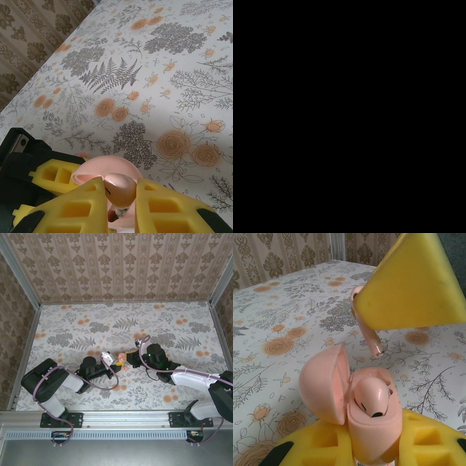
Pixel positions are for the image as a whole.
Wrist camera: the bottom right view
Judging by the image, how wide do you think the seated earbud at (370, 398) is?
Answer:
0.013 m.
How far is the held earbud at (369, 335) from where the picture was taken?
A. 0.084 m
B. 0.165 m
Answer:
A
